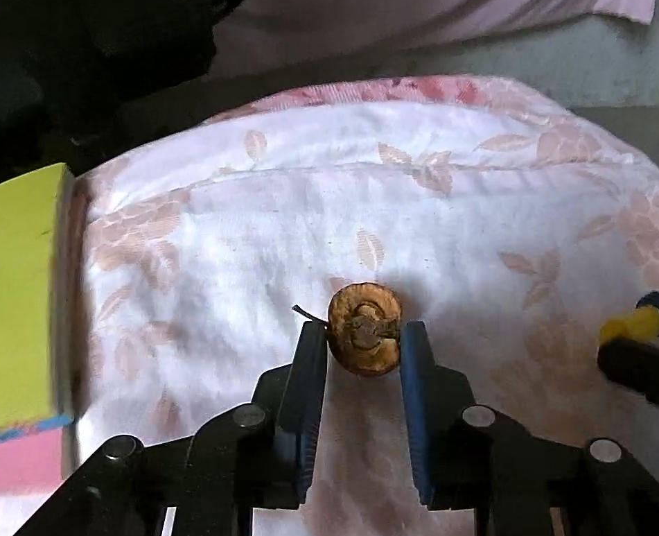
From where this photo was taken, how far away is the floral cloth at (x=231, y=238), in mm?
151 millimeters

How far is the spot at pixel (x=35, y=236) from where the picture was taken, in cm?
14.8 centimeters

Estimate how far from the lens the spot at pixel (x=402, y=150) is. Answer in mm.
173 millimeters

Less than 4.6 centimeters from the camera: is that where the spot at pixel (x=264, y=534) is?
Nope

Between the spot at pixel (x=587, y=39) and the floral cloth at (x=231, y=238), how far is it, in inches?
55.6 inches

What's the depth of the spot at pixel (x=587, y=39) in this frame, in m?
1.030 meters

